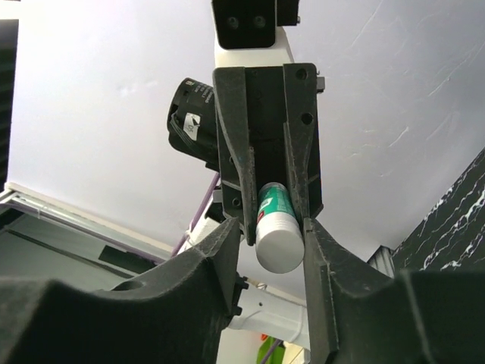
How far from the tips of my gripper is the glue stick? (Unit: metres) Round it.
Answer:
It's 0.02m.
